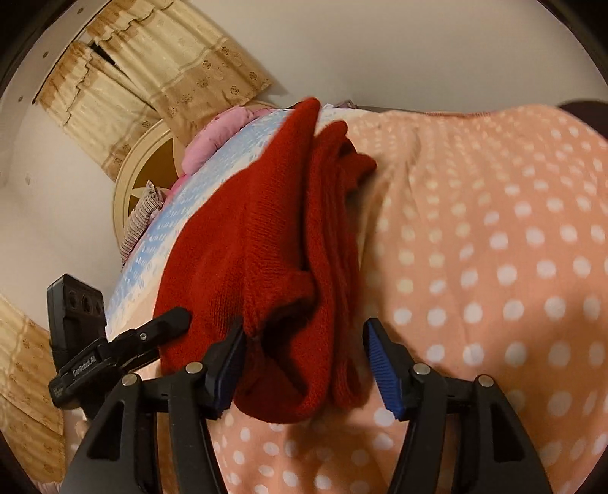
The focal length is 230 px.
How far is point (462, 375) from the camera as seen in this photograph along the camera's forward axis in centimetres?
7.3

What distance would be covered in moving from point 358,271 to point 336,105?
2.004 m

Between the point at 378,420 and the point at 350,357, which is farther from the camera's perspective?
the point at 350,357

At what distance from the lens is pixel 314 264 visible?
10.9 cm

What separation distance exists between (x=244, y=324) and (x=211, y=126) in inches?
58.70

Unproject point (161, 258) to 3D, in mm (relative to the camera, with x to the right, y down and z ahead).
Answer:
(-372, -9, 527)

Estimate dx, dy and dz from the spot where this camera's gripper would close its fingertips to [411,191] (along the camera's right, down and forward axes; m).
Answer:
(0.078, -0.089, 0.028)

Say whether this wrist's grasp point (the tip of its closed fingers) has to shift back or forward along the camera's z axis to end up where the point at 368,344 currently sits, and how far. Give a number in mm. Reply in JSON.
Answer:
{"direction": "back", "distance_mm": 29}

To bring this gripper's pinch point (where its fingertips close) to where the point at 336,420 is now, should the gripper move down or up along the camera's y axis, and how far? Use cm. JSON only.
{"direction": "down", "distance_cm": 4.1}

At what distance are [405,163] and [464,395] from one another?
186 millimetres

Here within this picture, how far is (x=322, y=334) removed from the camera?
0.100 metres

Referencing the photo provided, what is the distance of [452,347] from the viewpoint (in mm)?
82

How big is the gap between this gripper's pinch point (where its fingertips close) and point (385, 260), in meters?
0.060

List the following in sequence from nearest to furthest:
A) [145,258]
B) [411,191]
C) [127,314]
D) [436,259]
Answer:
[436,259], [411,191], [127,314], [145,258]

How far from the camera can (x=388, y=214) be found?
0.512 ft

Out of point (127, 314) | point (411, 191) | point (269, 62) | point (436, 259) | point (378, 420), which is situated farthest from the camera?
point (269, 62)

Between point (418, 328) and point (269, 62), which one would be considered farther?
point (269, 62)

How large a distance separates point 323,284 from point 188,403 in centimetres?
7.5

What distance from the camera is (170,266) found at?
0.186 meters

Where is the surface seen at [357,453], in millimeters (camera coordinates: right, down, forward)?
(24, 88, 79)

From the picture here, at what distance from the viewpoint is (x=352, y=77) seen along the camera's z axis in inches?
53.52

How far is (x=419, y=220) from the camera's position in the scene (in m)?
0.136

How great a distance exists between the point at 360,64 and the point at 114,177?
205.9cm

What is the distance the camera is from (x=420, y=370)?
69mm

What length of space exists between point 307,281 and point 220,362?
51mm

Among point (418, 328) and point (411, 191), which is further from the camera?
point (411, 191)

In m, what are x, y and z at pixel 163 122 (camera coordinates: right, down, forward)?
(-1.059, -1.046, 1.296)
